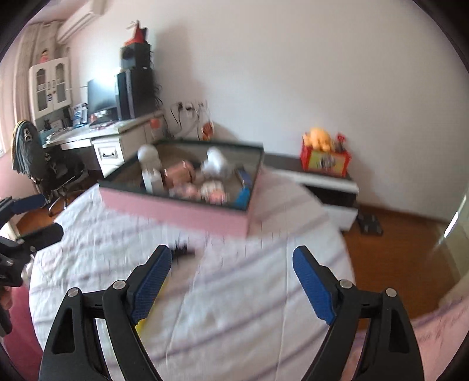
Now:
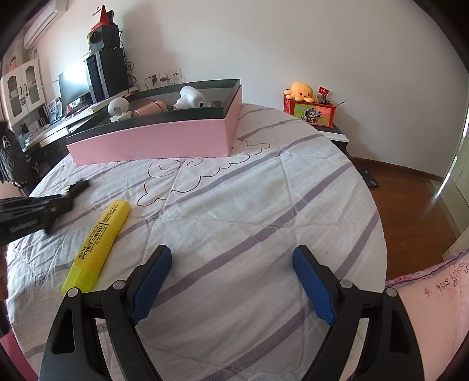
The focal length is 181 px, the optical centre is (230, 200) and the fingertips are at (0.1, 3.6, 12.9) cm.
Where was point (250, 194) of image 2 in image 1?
[257, 282]
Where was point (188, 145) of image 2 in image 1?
[213, 224]
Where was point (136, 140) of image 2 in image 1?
[167, 208]
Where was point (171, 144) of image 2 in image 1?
[199, 219]
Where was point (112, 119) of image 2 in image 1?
[145, 180]
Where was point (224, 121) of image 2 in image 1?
[245, 212]
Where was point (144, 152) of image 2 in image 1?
[174, 218]
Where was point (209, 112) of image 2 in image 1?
[233, 205]
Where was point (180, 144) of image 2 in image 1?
[206, 222]
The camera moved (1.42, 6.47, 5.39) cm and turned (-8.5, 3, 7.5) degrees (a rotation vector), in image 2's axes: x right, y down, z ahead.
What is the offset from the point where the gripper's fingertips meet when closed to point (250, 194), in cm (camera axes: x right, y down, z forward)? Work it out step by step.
In image 1: (257, 282)
Lens distortion: too large to triangulate
Estimated depth ~ 14.9 cm
Right of the camera = (x - centre x) * depth / focal length = (250 - 230) * 14.9 / 181 = 1.6 cm
Down from the camera = (y - centre y) * depth / focal length = (194 - 200) * 14.9 / 181 = -0.5 cm
Offset = (right, down, depth) - fingertips = (1.6, -0.5, 14.9) - (0.1, 3.6, 12.9) = (1.5, -4.1, 2.0) cm
Between the fingers? no
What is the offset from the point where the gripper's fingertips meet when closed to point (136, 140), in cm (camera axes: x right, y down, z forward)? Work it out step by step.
In image 1: (167, 208)
Lens distortion: too large to triangulate
Estimated depth ~ 19.3 cm
Right of the camera ~ -11.7 cm
Down from the camera ~ -7.4 cm
Offset = (right, down, depth) - fingertips = (-11.7, -7.4, 19.3) - (0.1, 3.6, 12.9) = (-11.8, -11.0, 6.4) cm
Between the fingers? no
